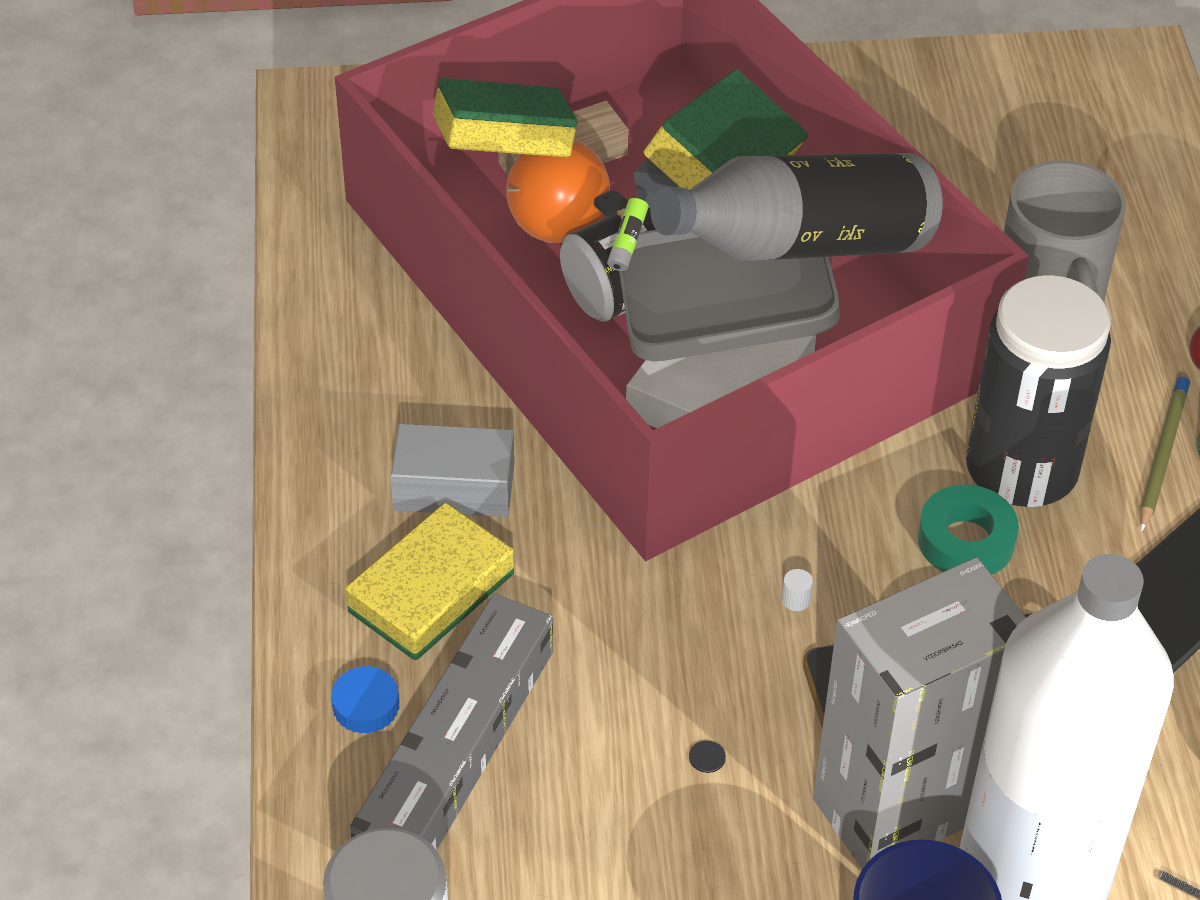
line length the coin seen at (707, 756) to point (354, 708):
22 cm
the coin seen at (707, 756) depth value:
154 cm
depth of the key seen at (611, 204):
175 cm
